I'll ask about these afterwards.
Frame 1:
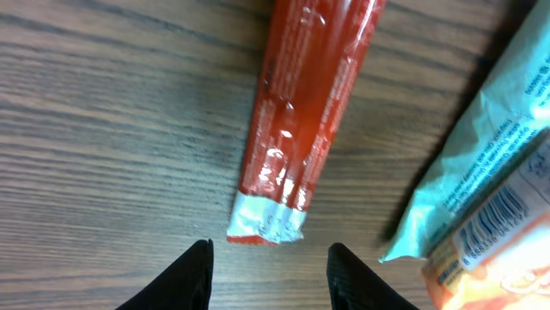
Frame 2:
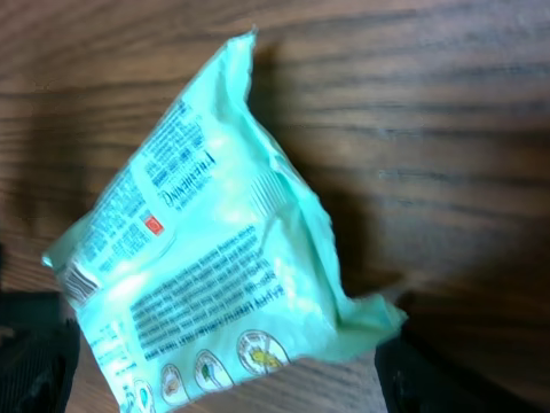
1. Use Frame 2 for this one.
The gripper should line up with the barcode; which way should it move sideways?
left
